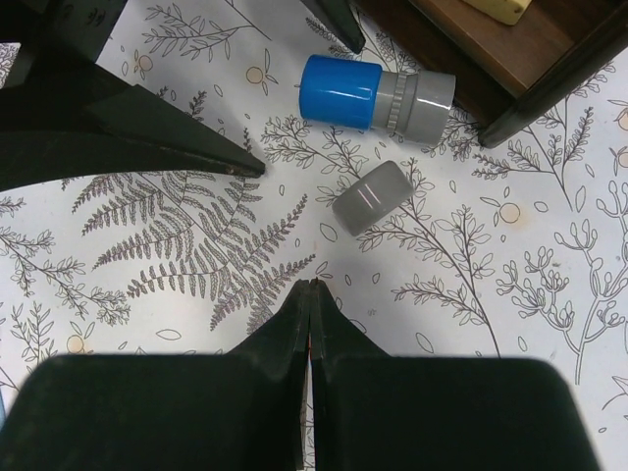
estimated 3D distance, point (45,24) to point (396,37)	13 centimeters
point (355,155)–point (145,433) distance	16 centimeters
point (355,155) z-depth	18 centimeters
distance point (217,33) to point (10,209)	14 centimeters
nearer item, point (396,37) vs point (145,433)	point (145,433)
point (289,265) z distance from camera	18 centimeters
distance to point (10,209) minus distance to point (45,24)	9 centimeters
